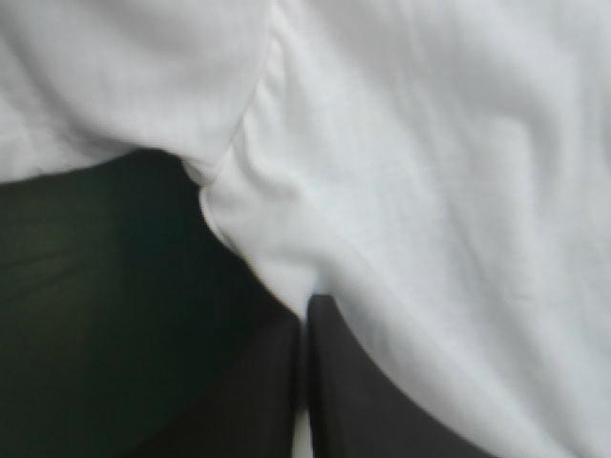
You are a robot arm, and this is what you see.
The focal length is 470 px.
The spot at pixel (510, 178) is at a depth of 13.6 centimeters.
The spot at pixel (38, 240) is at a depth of 12.6 centimeters.
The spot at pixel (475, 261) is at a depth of 14.0 centimeters.
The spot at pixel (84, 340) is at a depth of 13.3 centimeters.
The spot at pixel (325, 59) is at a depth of 12.4 centimeters.
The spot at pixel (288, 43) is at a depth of 12.0 centimeters.
